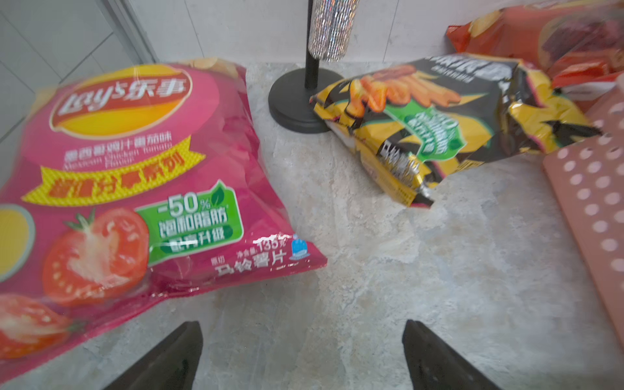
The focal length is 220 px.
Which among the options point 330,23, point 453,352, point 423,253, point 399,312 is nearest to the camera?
point 453,352

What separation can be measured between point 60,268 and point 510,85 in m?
0.345

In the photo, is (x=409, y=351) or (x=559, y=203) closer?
(x=409, y=351)

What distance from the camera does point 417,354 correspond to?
0.266ft

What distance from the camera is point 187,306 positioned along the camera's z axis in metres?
0.172

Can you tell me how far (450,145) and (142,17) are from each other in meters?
0.477

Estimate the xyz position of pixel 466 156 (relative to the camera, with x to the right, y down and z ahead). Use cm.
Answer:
(13.4, -3.5, 18.0)

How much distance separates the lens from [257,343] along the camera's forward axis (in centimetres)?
15.8

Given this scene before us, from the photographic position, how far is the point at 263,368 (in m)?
0.150

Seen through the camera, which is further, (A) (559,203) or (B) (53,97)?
(A) (559,203)

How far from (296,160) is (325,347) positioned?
6.60 inches

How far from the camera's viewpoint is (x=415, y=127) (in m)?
0.175

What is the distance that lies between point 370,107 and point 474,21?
295 millimetres

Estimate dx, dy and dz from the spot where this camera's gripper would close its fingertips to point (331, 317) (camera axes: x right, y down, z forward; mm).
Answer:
(20, 30, 69)

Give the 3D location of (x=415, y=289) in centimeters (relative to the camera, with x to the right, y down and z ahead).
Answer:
(8.7, 6.4, 17.1)

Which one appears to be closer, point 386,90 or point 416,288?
point 416,288

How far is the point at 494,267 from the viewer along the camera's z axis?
178mm

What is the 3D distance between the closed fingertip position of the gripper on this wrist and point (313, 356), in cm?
7.6

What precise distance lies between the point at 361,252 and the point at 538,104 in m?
0.200

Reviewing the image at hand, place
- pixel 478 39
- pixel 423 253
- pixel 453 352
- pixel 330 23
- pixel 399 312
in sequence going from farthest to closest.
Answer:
pixel 478 39
pixel 330 23
pixel 423 253
pixel 399 312
pixel 453 352

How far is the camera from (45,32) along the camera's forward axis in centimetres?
26.4

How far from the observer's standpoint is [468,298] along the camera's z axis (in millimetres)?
167

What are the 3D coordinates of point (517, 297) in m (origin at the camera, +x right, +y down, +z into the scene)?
(0.162, 0.068, 0.165)

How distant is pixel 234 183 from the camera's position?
0.141 meters

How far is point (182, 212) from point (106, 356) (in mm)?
124

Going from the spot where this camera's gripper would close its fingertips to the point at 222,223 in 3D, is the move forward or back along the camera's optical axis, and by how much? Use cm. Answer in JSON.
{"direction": "forward", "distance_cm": 3.8}

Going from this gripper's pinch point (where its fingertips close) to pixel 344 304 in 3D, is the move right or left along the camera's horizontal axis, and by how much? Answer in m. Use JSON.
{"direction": "right", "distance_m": 0.031}
